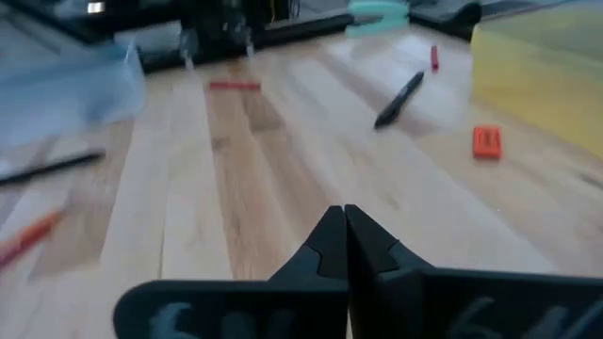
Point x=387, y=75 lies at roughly 40.5 cm from the camera.
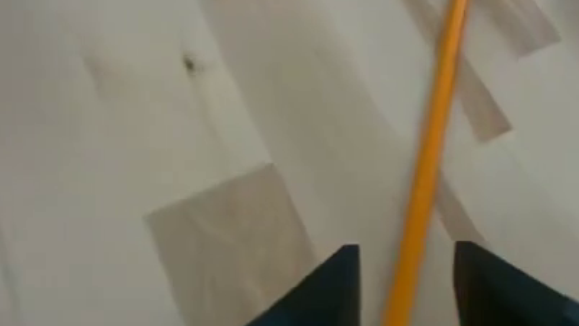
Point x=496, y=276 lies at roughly 7.9 cm from the camera.
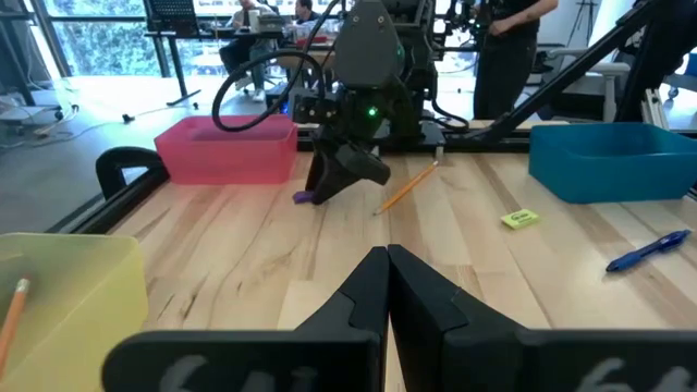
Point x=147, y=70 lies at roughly 389.9 cm from the camera.
